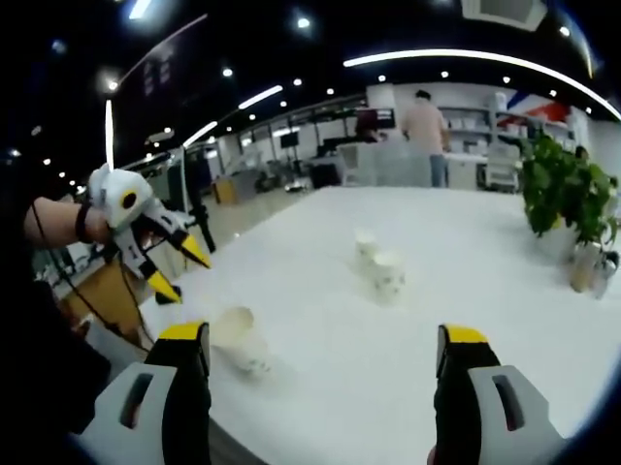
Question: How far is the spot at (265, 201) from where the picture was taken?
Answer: about 4.58 m

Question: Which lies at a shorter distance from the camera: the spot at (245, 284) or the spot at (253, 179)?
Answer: the spot at (245, 284)

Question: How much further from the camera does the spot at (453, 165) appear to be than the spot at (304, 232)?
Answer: about 1.48 m

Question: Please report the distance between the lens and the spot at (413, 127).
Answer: about 1.96 m

